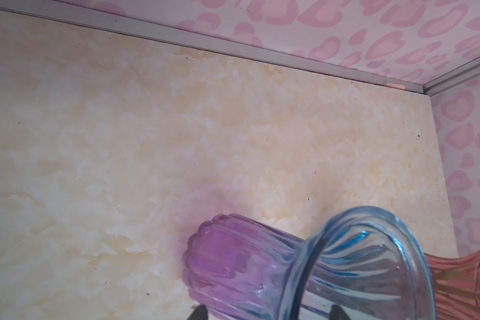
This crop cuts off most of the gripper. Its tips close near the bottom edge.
need to line up on the vase at x=288, y=299, how much each way
I need it in mm. A rough figure will do. Say it as you would aloud. Answer: Seven millimetres to the right and sixteen millimetres up.
